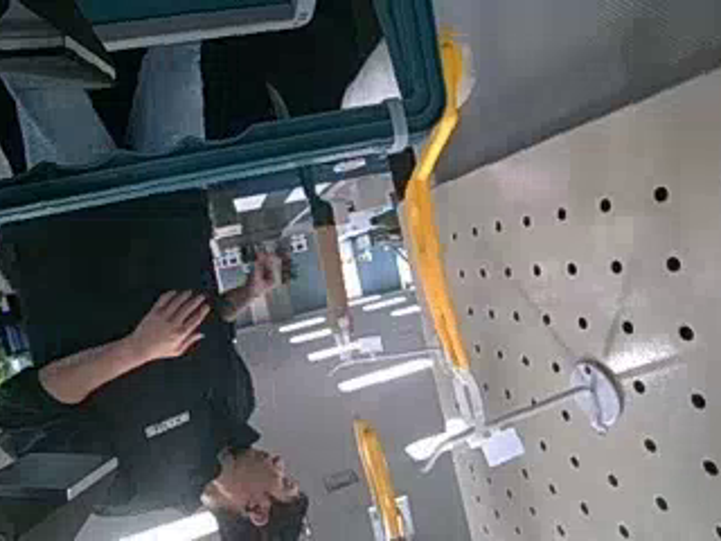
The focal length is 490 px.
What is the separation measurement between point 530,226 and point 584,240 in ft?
0.136

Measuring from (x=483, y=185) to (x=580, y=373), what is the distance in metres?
0.127

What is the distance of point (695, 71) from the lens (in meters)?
0.202

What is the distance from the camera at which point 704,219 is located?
0.595ft

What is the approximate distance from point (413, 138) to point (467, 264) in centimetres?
20.7

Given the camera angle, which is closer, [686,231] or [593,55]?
[686,231]

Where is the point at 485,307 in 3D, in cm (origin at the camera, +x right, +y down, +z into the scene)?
(8.7, 2.6, 34.2)

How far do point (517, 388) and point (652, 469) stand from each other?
102 millimetres

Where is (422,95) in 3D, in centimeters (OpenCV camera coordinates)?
(1.9, -5.5, 15.3)

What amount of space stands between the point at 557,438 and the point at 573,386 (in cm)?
4.8

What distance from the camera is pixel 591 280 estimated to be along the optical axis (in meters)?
0.242

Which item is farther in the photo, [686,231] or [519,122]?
[519,122]

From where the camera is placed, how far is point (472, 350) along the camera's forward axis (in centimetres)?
37.4

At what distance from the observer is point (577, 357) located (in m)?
0.263

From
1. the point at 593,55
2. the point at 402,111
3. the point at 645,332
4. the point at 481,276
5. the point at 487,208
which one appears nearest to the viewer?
the point at 402,111

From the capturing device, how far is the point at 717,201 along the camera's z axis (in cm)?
17.6

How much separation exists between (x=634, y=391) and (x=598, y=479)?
0.068 meters

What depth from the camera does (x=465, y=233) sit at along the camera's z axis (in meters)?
0.347

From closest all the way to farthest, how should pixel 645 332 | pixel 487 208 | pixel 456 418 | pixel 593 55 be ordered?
pixel 645 332
pixel 593 55
pixel 487 208
pixel 456 418

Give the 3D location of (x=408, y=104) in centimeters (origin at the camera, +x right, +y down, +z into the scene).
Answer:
(1.5, -5.2, 15.4)

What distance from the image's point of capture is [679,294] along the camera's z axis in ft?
0.648

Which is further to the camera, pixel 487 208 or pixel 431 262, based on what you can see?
pixel 487 208

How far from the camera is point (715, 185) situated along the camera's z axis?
0.176 metres
